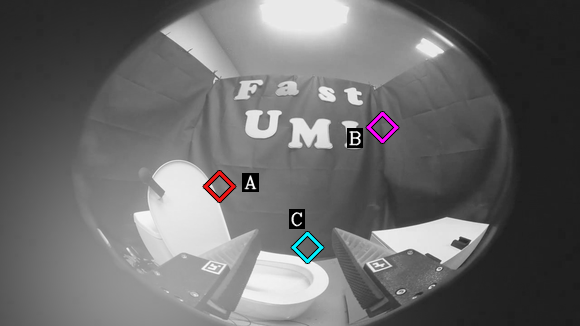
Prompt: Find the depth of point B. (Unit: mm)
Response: Somewhere near 1129 millimetres.

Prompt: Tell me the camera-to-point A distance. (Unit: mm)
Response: 1055 millimetres from the camera.

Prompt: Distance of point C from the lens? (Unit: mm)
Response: About 1073 millimetres from the camera.

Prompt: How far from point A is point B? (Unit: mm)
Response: I get 1499 millimetres.

